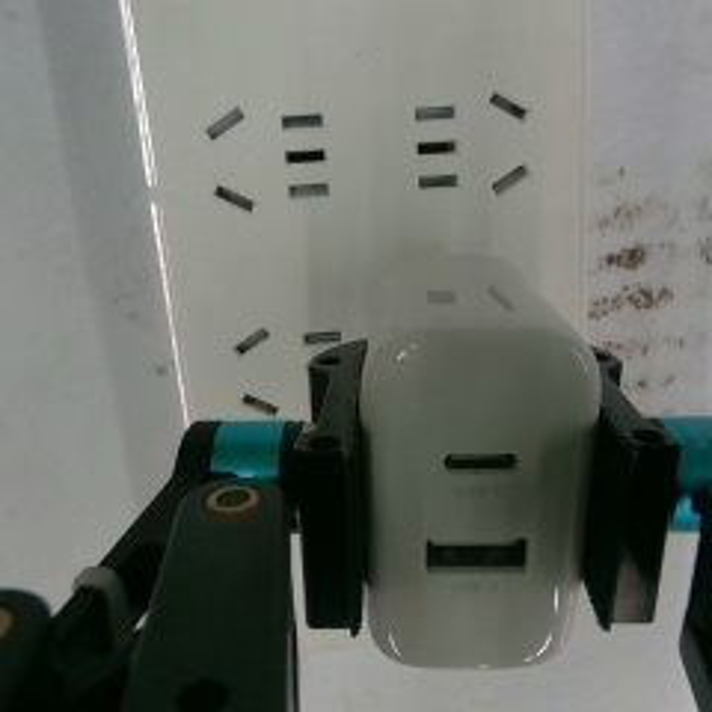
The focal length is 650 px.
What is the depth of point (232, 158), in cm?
12.2
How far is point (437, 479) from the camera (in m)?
0.09
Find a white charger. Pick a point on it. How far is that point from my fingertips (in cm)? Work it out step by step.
Where the fingertips would meet: at (441, 404), depth ≈ 11.2 cm
White charger: at (482, 381), depth ≈ 8.1 cm
Forward = object depth − fingertip depth = 8.1 − 11.2 = -3.1 cm
Right of the fingertips ≈ 0.3 cm
Down from the fingertips ≈ -0.5 cm
Total distance = √(forward² + right² + down²) = √((-3.1)² + 0.3² + (-0.5)²) = 3.2 cm
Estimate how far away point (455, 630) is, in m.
0.09
